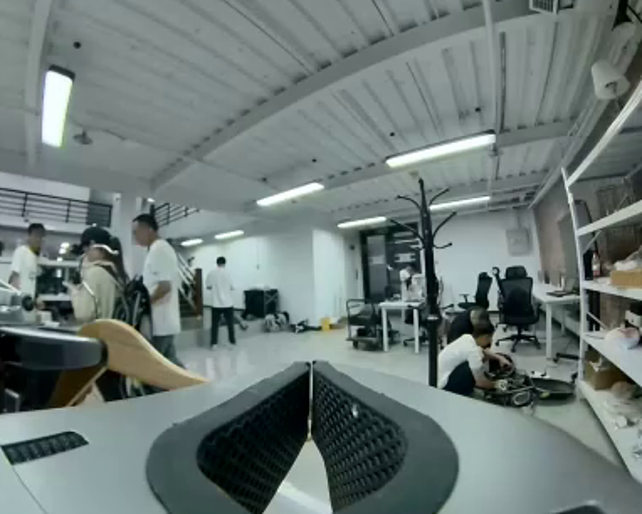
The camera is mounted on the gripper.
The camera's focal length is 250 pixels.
What's the z-distance of the rack at (431, 272) from the camera? Depth: 4.3 ft.
What's the camera's distance to the surface at (254, 239)? Around 19.7 ft.
How far away from the viewer does the surface at (499, 79) sit? Maybe 5.7 ft.
Does the surface at (167, 71) fall at a range of less than 2 ft from the camera? No.
Compared with the surface at (336, 185), is the surface at (313, 284) closer to the camera? No.
